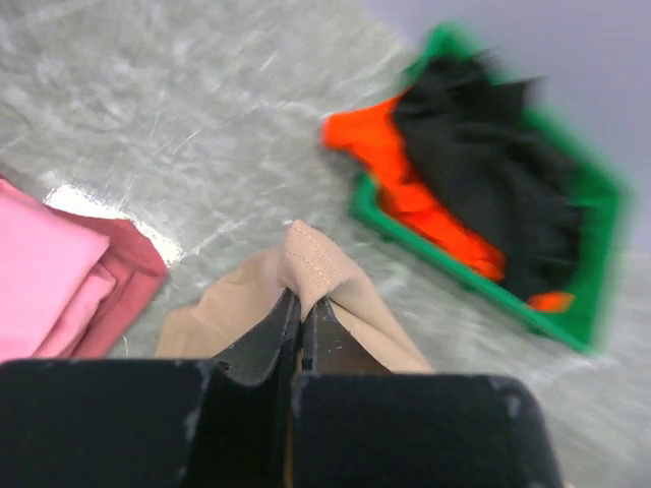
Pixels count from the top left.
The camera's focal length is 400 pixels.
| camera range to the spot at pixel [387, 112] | 38 cm. |
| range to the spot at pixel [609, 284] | 51 cm. |
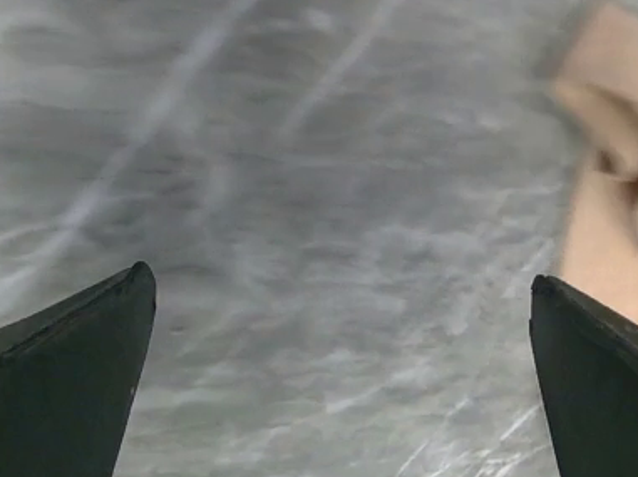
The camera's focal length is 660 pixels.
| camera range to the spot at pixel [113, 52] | 15 cm. |
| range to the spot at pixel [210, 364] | 21 cm. |
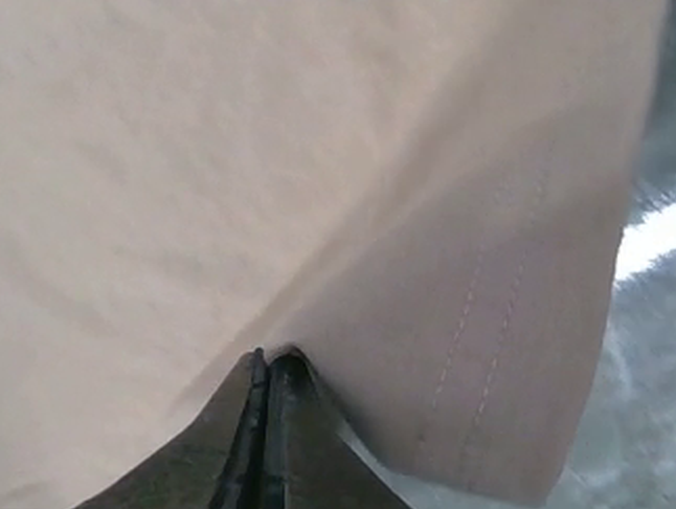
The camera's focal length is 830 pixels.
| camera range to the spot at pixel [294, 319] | 27 cm. |
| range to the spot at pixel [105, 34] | 26 cm. |
